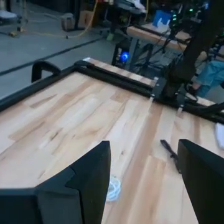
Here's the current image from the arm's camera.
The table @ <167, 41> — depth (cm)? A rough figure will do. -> 190
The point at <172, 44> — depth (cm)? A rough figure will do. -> 191
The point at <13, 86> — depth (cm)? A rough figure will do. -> 219
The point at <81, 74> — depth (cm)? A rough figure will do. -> 78
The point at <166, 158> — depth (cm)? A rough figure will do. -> 48
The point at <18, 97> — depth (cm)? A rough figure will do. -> 54
